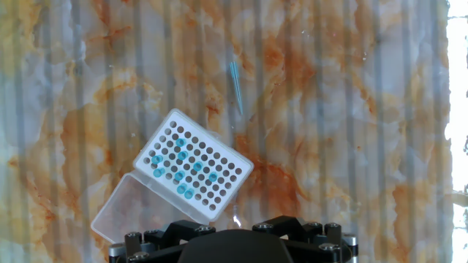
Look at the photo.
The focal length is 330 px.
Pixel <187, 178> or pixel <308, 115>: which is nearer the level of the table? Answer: pixel <308, 115>
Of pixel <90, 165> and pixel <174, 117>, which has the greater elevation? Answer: pixel <174, 117>
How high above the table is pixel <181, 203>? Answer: ~50 mm
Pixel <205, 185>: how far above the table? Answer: ~56 mm
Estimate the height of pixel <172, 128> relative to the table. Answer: ~55 mm
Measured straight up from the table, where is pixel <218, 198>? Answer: ~53 mm
